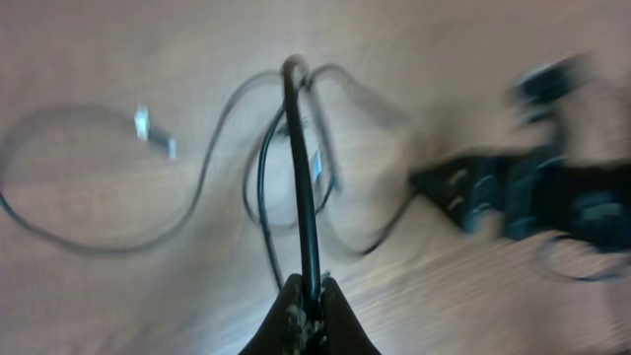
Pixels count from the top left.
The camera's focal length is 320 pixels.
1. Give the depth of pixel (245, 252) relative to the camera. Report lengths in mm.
339 millimeters
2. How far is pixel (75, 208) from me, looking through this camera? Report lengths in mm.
304 millimeters
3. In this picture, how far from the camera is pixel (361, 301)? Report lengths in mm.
367 millimeters
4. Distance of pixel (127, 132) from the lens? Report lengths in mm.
312 millimeters
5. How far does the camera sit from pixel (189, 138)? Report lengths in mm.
325 millimeters
